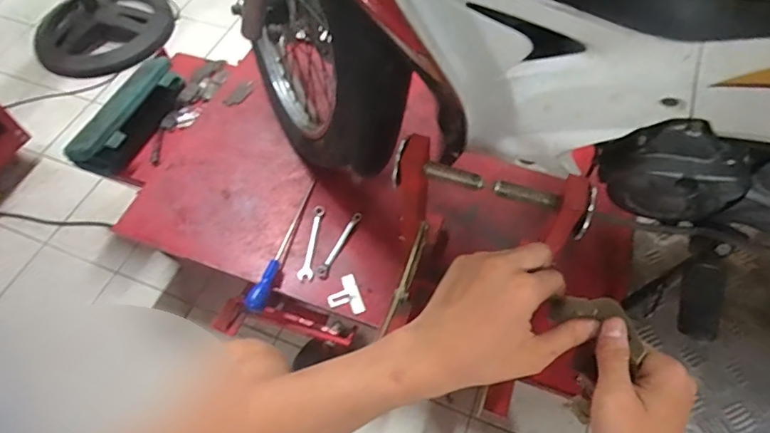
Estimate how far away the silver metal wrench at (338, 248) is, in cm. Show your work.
Edge pixels: (358, 213), (319, 278)
True size across the view: about 13.7 cm
Apparent size = sqrt((358 - 319)^2 + (278 - 213)^2) = 76 px
Focal length: about 480 px
Depth = focal length * true size / apparent size = 480 * 13.7 / 76 = 86.5 cm
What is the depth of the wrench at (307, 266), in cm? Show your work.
Edge pixels: (323, 206), (303, 281)
True size across the view: about 14.0 cm
Apparent size = sqrt((323 - 303)^2 + (281 - 206)^2) = 78 px
Depth = focal length * true size / apparent size = 480 * 14.0 / 78 = 86.2 cm
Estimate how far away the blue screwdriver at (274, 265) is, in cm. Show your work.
Edge pixels: (315, 181), (249, 312)
True size across the view: about 26.0 cm
Apparent size = sqrt((315 - 249)^2 + (312 - 181)^2) = 147 px
Depth = focal length * true size / apparent size = 480 * 26.0 / 147 = 84.9 cm
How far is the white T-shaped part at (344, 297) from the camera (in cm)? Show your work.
Edge pixels: (342, 276), (356, 315)
True size across the view: about 7.0 cm
Apparent size = sqrt((356 - 342)^2 + (315 - 276)^2) = 41 px
Depth = focal length * true size / apparent size = 480 * 7.0 / 41 = 82.0 cm
